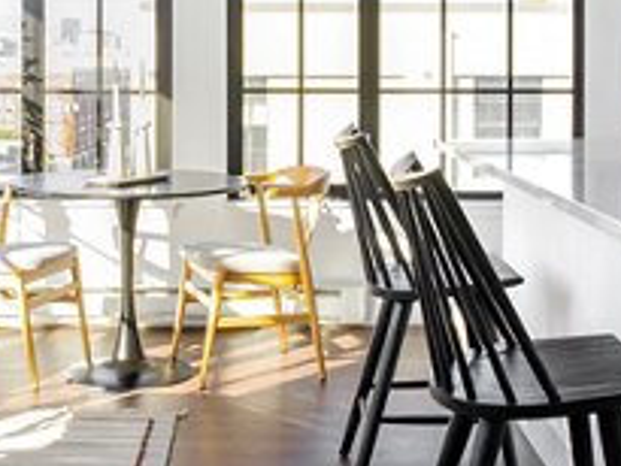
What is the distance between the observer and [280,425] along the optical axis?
4.36 m

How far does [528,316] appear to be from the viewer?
4143 millimetres

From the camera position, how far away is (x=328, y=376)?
503 cm

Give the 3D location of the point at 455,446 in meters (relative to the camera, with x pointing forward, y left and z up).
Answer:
(2.63, -0.29, -0.43)

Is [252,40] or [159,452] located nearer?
[159,452]

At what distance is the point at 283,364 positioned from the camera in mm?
5229

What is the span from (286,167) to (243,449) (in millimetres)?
2082

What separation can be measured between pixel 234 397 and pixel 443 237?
2.43 m

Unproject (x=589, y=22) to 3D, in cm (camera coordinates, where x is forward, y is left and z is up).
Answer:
(626, -138, 105)

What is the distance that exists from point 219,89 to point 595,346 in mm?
3619

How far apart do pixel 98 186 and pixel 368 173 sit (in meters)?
1.70

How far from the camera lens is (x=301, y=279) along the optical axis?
4.88 metres

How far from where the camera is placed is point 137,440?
13.6ft

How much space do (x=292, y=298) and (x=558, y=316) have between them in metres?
2.37

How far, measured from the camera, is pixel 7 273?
4663 millimetres

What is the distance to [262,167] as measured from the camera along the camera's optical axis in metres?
6.29

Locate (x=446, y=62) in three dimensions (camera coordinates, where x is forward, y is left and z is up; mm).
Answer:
(6290, -681, 863)

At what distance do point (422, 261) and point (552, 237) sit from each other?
1.32 meters

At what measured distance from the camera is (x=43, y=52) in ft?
20.0
